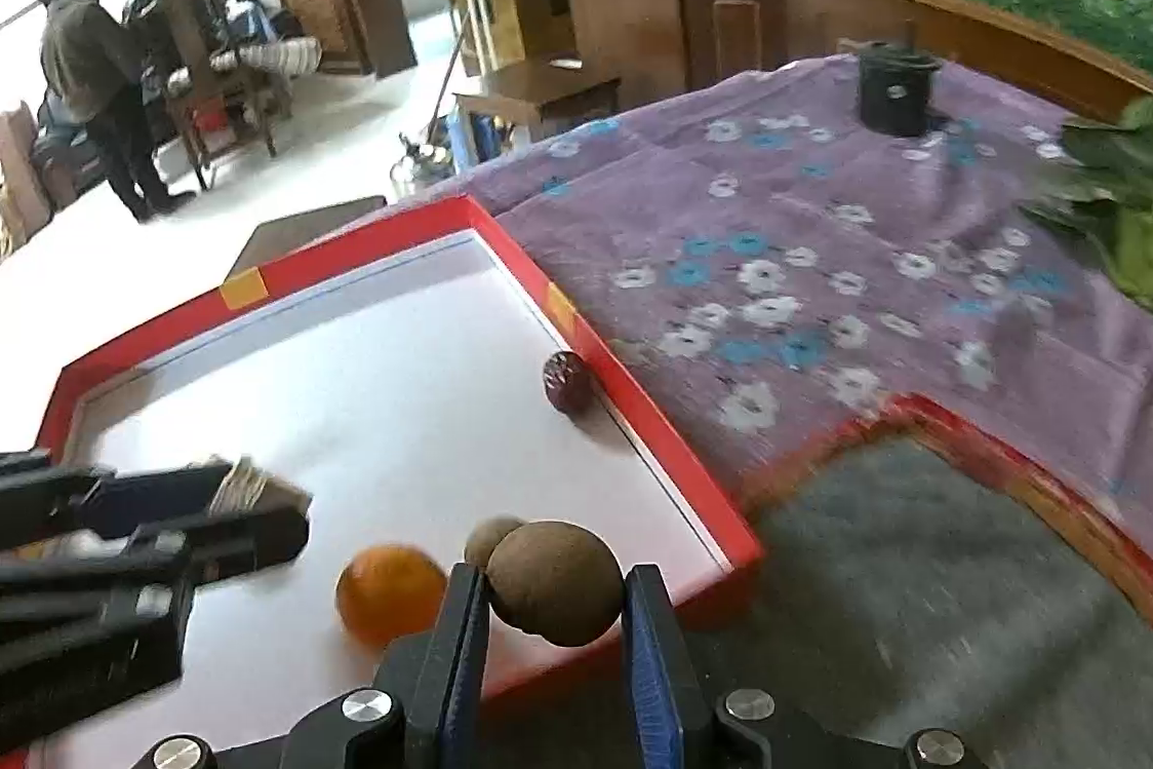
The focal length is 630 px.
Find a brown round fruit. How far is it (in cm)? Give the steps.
Pixel: (552, 582)
Opposite edges: (533, 634), (580, 527)
Span in the image = √((580 - 533)² + (634 - 527)²) = 117 px
True span ≈ 2.2 cm
Distance from the camera = focal length · true span / span in the image = 630 · 2.2 / 117 = 11.8 cm
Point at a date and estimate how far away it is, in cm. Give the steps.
Pixel: (566, 382)
Opposite edges: (554, 354), (585, 416)
Span in the image = √((585 - 554)² + (416 - 354)²) = 69 px
True span ≈ 2.6 cm
Distance from the camera = focal length · true span / span in the image = 630 · 2.6 / 69 = 23.7 cm
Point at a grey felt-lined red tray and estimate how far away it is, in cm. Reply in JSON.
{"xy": [1000, 475], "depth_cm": 18.2}
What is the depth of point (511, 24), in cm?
182.2
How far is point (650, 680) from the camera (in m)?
0.08
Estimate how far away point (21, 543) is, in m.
0.13
